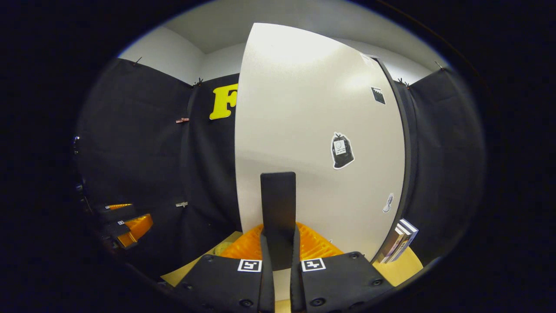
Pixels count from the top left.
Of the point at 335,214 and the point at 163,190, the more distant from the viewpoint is the point at 163,190.
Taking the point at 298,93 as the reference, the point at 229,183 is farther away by 72.1 cm.
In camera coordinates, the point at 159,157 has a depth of 72.1 cm.
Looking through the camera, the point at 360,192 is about 12.8 cm away.
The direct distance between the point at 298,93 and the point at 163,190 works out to 114.0 cm.
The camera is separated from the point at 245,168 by 13.0 cm.
